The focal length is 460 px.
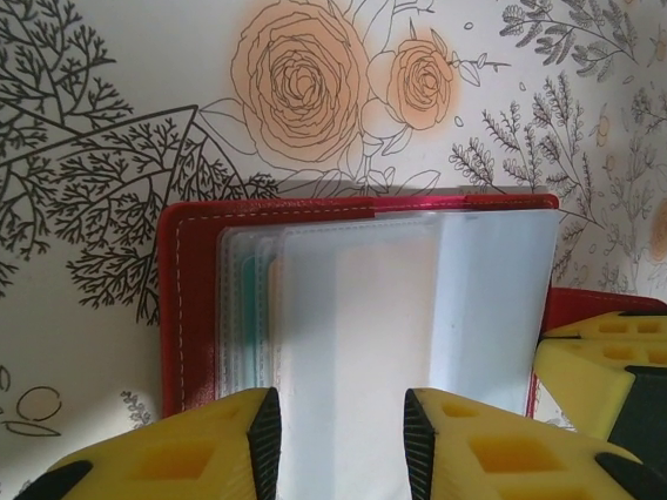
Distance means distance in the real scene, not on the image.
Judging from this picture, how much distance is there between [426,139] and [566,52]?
3.43 inches

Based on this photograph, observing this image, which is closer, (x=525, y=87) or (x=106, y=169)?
(x=106, y=169)

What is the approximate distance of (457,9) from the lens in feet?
0.458

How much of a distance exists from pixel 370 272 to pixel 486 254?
55mm

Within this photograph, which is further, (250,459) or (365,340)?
(365,340)

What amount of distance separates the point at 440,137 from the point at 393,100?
0.076 ft

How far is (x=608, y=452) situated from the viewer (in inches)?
2.55

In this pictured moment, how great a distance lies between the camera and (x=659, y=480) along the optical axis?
2.30 inches

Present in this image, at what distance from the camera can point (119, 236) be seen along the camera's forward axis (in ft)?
0.307

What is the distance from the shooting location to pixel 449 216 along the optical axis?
5.50 inches

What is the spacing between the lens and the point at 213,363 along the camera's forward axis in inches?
3.96

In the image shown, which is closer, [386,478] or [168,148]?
[168,148]

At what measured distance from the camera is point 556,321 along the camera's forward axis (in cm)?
20.0

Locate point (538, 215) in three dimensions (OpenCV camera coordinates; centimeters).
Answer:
(7.5, -1.3, 16.7)

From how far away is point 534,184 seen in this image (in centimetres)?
18.1

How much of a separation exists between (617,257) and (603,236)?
0.078ft

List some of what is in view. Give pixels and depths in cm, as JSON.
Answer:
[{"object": "sleeve", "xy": [365, 299], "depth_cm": 11.9}, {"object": "card holder", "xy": [189, 312], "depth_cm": 9.6}]

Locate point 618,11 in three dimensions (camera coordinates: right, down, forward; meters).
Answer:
(0.126, -0.106, 0.198)
